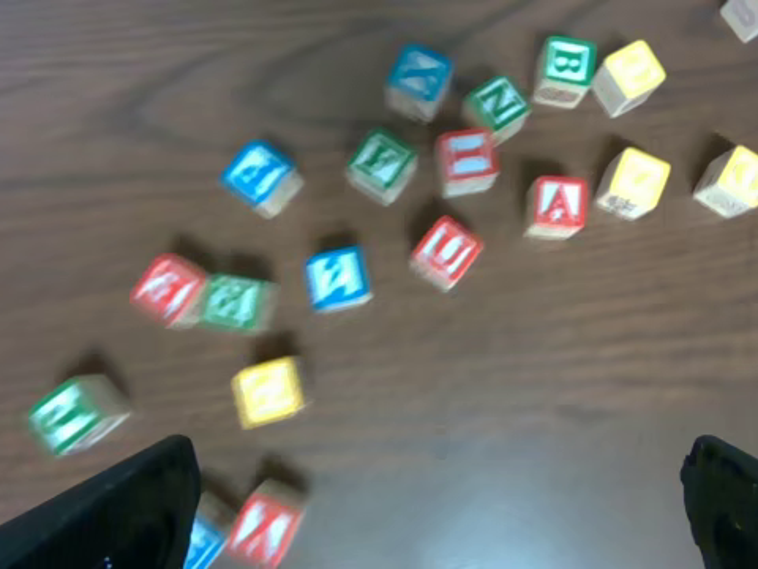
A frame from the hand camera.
Does the gripper move toward the blue-lettered block located at column 340, row 275 when it travels right? (Y/N)
Answer: N
would the gripper's fingertips end up beyond the blue-lettered block located at column 340, row 275 after going 4in forward? (Y/N)
Answer: N
The yellow cube located at column 634, row 177 is fixed in place; which horizontal direction should the blue-lettered block located at column 340, row 275 be shifted to reach it?
Answer: right
With respect to the yellow cube located at column 634, row 177, is the red block located at column 447, row 250 on the right or the left as seen in the photo?
Answer: left
Moving the blue-lettered block located at column 340, row 275 toward the yellow cube located at column 634, row 177: up or down, as seen in the picture?
Answer: up
